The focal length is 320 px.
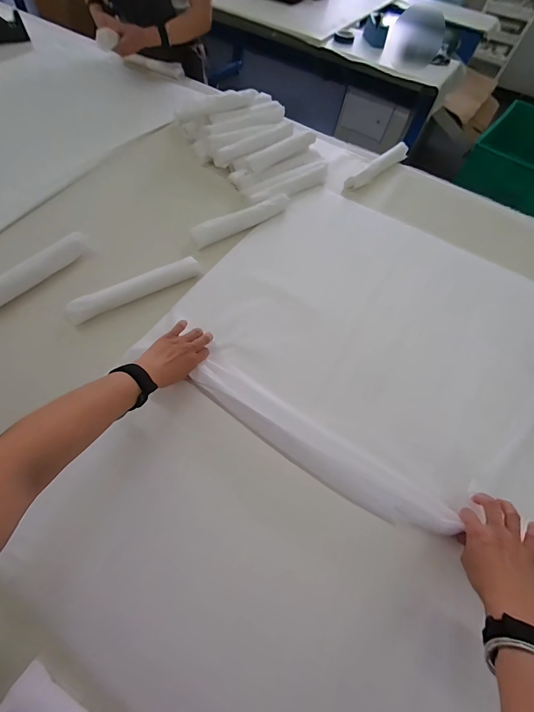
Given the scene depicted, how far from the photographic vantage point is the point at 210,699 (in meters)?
0.420

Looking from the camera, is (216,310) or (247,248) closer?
(216,310)

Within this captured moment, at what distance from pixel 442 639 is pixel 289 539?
0.709 ft

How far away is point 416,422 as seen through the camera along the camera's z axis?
23.50 inches

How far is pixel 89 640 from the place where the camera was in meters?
0.403

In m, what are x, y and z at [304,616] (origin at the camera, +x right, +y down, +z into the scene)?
(0.050, 0.360, 0.468)

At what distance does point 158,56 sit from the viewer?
124.8 cm

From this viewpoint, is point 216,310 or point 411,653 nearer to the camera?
point 411,653

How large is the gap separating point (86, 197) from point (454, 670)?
130.9cm

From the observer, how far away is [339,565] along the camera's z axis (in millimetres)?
491

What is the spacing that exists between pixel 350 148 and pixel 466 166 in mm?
1387

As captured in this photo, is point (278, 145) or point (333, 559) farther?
point (278, 145)

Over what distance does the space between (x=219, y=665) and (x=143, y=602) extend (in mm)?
127

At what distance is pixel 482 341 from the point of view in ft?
2.318

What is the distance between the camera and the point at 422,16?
5.971 ft

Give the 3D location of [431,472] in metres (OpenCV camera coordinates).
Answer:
(0.262, 0.185, 0.541)

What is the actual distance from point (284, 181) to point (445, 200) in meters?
0.539

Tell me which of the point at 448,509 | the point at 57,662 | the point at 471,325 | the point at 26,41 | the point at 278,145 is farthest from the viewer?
the point at 26,41

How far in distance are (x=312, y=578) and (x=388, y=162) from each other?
1.112 metres

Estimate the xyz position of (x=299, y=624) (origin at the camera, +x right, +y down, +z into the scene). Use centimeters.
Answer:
(4.2, 36.8, 46.4)

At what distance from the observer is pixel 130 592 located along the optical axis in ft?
1.427

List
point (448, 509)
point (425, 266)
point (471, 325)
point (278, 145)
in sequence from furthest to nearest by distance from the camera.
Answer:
point (278, 145), point (425, 266), point (471, 325), point (448, 509)

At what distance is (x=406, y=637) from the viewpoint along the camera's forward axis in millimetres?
438
